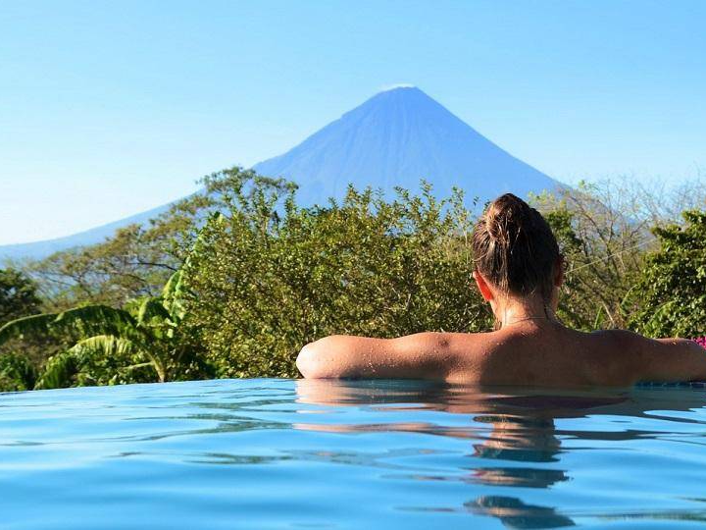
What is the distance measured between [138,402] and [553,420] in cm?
262

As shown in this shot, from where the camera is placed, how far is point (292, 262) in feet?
50.2

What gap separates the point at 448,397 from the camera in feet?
15.0

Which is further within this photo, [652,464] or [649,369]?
[649,369]

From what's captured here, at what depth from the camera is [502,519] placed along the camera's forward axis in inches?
87.4

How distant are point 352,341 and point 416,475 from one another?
2.19 metres

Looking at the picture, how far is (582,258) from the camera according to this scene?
25.0 metres

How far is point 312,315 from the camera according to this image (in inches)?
600

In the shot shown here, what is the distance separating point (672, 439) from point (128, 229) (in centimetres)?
3374

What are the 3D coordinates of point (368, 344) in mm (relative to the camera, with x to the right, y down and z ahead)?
(78, 409, 4839)

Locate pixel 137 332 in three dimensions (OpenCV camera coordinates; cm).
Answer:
(-399, 124, 1756)

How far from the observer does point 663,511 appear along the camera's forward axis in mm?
2386

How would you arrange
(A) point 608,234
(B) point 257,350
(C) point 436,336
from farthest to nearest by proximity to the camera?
1. (A) point 608,234
2. (B) point 257,350
3. (C) point 436,336

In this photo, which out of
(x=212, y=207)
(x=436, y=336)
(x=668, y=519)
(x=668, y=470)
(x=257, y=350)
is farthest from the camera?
(x=212, y=207)

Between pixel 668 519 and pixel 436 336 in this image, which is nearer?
pixel 668 519

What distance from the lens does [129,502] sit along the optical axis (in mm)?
2501

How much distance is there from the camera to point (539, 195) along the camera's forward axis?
28985 mm

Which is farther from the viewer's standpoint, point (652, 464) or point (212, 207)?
point (212, 207)

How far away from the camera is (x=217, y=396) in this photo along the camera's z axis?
19.5ft

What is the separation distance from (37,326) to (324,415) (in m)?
14.3

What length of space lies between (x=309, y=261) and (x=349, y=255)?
0.67 m

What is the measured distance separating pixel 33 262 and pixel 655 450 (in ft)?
119

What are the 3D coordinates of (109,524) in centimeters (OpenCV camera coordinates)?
(-58, 62, 226)
